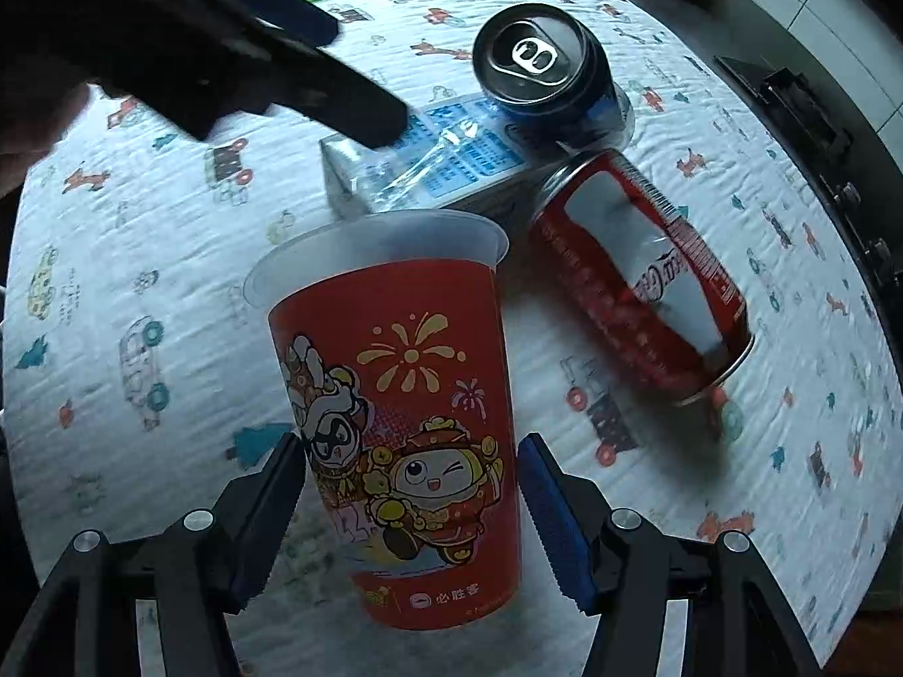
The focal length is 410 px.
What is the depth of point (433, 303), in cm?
9.9
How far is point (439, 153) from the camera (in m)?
0.17
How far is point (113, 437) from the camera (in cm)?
15.4
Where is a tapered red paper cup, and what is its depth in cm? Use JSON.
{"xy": [403, 417], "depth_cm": 9.8}
